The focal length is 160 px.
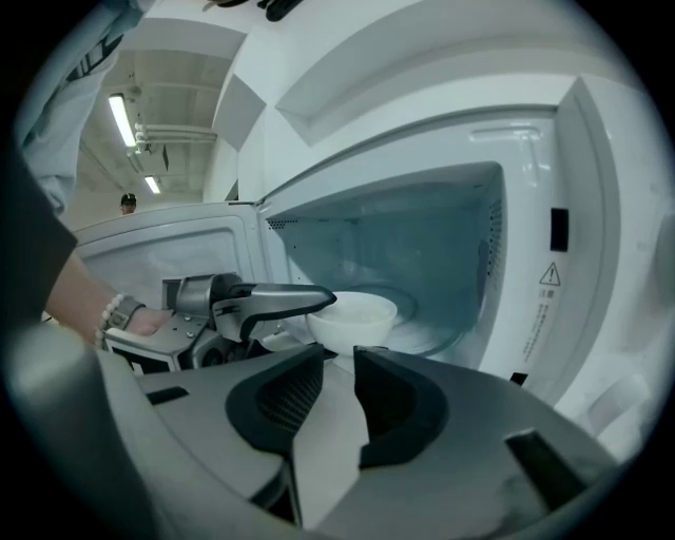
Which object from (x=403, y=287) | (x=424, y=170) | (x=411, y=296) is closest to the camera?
(x=424, y=170)

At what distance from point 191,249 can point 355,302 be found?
0.24 m

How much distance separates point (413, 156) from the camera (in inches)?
3.20

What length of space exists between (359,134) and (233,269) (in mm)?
491

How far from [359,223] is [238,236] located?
0.29m

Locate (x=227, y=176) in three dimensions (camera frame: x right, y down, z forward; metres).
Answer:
(-0.955, -0.780, 1.097)

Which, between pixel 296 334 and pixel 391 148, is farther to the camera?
pixel 296 334

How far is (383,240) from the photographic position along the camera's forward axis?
1.255 feet

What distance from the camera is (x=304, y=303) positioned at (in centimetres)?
13.5

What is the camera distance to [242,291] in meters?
0.13

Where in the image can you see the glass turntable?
[421, 315]

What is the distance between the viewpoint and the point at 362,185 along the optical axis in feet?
0.37

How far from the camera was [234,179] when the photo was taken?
930 millimetres

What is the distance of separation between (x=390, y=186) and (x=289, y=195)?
0.12 metres

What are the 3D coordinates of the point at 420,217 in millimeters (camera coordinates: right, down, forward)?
(176, -106, 312)

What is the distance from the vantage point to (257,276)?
9.45 inches

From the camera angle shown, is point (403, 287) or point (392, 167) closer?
point (392, 167)

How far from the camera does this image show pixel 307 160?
0.55 meters
